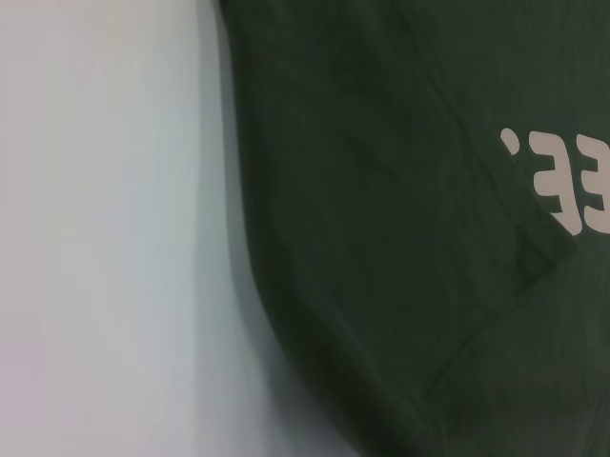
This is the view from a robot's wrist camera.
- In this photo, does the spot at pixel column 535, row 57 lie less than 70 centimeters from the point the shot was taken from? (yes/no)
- yes
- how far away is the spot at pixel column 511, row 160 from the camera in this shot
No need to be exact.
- 28 centimeters
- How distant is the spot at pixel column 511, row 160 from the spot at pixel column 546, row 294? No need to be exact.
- 7 centimeters
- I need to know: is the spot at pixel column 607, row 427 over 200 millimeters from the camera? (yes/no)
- yes
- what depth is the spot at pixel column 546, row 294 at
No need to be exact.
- 27 centimeters
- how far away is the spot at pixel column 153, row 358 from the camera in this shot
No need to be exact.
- 17 centimeters
